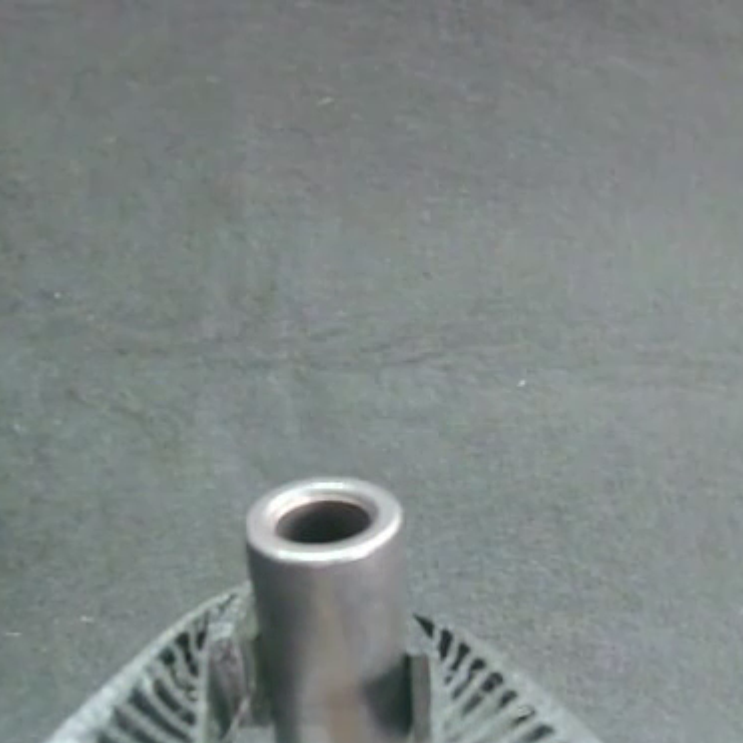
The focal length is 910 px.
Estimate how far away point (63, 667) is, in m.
0.201
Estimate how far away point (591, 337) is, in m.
0.294
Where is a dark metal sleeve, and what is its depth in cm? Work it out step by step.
Position in the image: (325, 603)
Edges: (257, 636), (409, 623)
Size in the image = √((409 − 257)² + (636 − 623)²) = 153 px
True size ≈ 2.0 cm
Distance from the camera = focal length × true size ÷ size in the image = 910 × 2.0 ÷ 153 = 11.9 cm
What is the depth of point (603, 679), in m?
0.252
